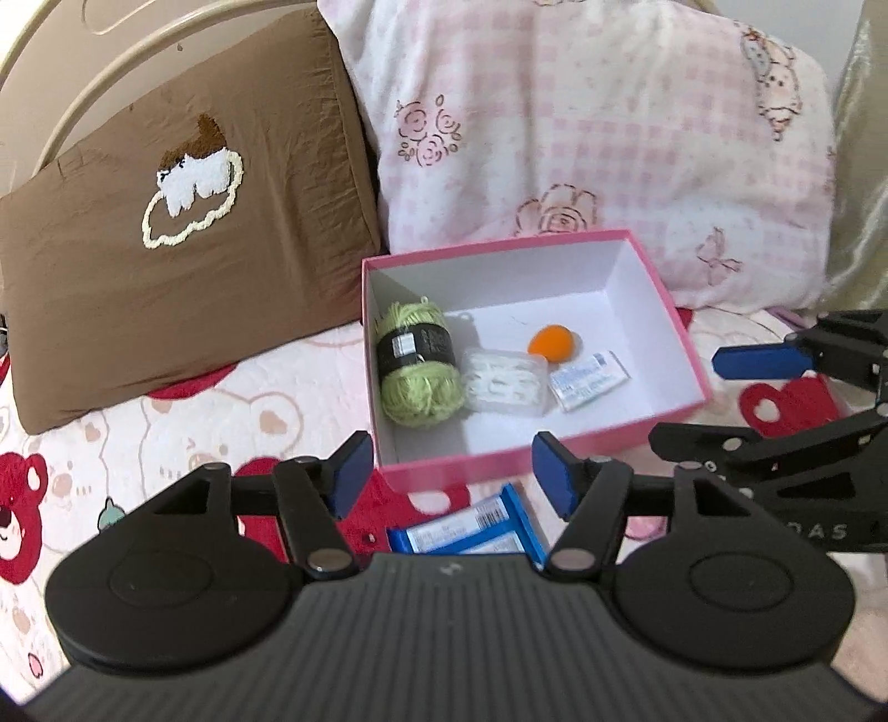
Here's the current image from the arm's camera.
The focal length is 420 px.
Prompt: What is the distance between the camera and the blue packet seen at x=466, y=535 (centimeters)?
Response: 33.7 cm.

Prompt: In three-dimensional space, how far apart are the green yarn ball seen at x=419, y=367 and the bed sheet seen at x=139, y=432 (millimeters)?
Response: 371 mm.

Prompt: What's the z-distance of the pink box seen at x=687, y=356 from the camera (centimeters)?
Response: 33.3 cm.

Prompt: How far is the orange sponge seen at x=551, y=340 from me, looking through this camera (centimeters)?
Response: 42.2 cm.

